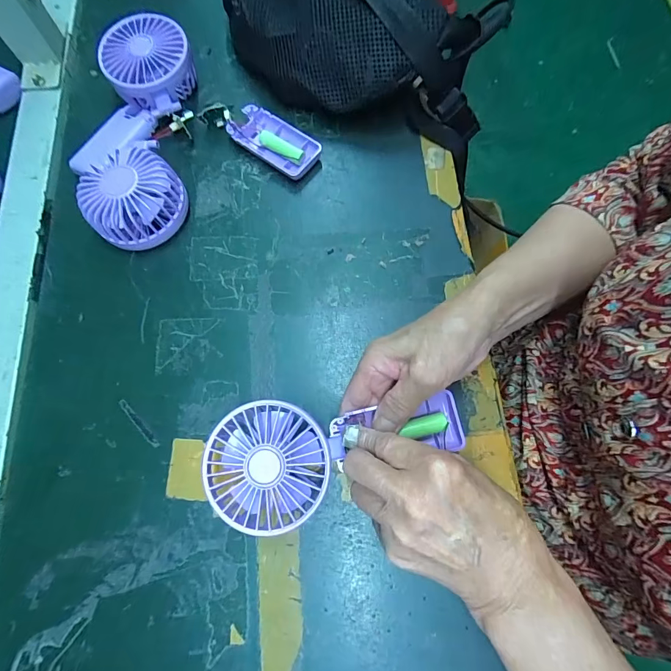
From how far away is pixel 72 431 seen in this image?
30.1 centimetres

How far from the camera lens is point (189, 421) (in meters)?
0.305

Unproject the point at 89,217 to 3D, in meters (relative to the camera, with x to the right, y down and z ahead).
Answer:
(-0.212, -0.102, 0.318)

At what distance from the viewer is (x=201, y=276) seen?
0.342m

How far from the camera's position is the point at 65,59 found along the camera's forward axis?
40.4 cm

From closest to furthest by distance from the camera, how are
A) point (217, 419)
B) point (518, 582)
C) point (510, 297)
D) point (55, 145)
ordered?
1. point (518, 582)
2. point (510, 297)
3. point (217, 419)
4. point (55, 145)

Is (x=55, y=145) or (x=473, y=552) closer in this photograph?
(x=473, y=552)

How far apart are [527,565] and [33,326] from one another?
40.4cm

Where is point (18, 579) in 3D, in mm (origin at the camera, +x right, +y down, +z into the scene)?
(-235, 180, 273)

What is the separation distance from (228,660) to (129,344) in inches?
9.85

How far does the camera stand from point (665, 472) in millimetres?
197

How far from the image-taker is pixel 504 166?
1455 mm

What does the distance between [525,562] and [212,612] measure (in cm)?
21.6

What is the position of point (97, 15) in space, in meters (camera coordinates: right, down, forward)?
(-0.279, -0.375, 0.433)

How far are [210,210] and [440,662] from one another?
1.333 ft

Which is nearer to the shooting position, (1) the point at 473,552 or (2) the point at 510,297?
(1) the point at 473,552

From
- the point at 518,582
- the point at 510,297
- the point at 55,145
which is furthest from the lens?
the point at 55,145

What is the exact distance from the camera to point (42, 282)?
0.338 meters

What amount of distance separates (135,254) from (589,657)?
16.46 inches

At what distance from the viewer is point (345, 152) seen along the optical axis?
1.244 feet

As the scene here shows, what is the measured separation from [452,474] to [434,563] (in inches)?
1.93

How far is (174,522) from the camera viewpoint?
0.284m
